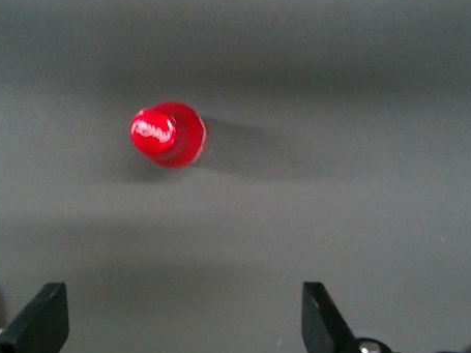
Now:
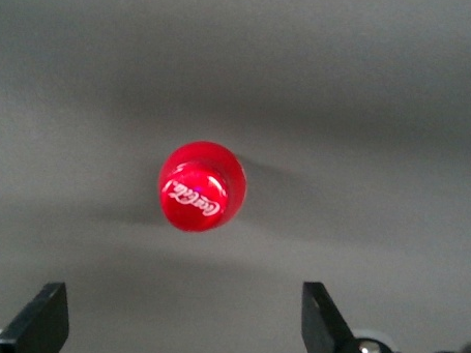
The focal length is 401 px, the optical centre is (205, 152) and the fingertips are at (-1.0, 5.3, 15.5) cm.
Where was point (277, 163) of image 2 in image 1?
[241, 120]
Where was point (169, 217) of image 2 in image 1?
[138, 147]
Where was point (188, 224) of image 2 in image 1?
[153, 151]
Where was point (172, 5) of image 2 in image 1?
[141, 0]
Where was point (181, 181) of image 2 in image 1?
[143, 120]
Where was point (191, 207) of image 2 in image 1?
[151, 138]
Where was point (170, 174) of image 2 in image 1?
[135, 117]
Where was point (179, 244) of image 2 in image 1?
[170, 203]
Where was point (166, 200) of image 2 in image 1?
[135, 137]
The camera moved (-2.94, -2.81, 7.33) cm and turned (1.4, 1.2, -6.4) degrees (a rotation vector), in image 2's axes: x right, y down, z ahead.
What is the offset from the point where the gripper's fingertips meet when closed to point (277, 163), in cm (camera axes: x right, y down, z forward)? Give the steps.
Match in image 1: (241, 120)
Lens distortion: small
Without the rotation = (241, 120) rotated by (-1.4, -1.2, 6.4) degrees = (235, 134)
Shift in x = 235 - 277 = -42 px
Pixels from centre = 235 - 205 = 30 px
Depth = (focal length * move right - pixels from centre * move ahead) / shift = (401 * (-2.94) - 30 * 7.33) / (-42) = (-1178.94 - 219.9) / (-42) = -1398.84 / (-42) = 33.3 cm
Right of the camera = (x - centre x) * depth / focal length = (277 - 205) * 33.3 / 401 = 6.0 cm
Down from the camera = (y - centre y) * depth / focal length = (163 - 152) * 33.3 / 401 = 0.9 cm
Offset = (right, down, depth) - fingertips = (6.0, 0.9, 33.3) - (-1.0, 5.3, 15.5) = (7.0, -4.4, 17.8) cm
Between the fingers? no
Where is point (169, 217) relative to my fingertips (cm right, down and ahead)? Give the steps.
Match in image 1: (138, 147)
Lens distortion: small
Without the rotation = (138, 147) rotated by (-1.4, -1.2, 6.4) degrees = (130, 149)
Shift in y = 149 - 217 = -68 px
Pixels from centre = 149 - 152 = -3 px
Depth = (focal length * move down - pixels from centre * move ahead) / shift = (401 * (-2.81) - (-3) * 7.33) / (-68) = (-1126.81 - (-21.99)) / (-68) = -1104.82 / (-68) = 16.2 cm
Right of the camera = (x - centre x) * depth / focal length = (169 - 205) * 16.2 / 401 = -1.5 cm
Down from the camera = (y - centre y) * depth / focal length = (217 - 152) * 16.2 / 401 = 2.6 cm
Offset = (right, down, depth) - fingertips = (-1.5, 2.6, 16.2) - (-1.0, 5.3, 15.5) = (-0.5, -2.7, 0.7) cm
Between the fingers? no
